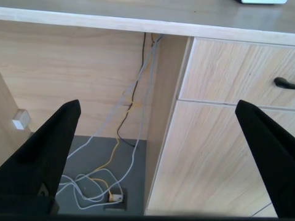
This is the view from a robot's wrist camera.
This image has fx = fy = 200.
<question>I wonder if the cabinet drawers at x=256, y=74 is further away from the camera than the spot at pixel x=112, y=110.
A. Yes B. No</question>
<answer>B</answer>
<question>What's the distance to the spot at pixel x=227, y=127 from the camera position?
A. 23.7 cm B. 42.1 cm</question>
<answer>B</answer>
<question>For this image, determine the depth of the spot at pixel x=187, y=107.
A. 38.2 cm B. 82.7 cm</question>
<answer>A</answer>
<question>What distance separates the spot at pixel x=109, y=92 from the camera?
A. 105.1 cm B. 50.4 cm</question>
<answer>A</answer>
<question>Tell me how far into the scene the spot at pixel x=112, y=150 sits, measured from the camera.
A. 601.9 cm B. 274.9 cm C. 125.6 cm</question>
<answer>C</answer>
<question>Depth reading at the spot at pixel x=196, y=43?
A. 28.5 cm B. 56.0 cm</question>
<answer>A</answer>
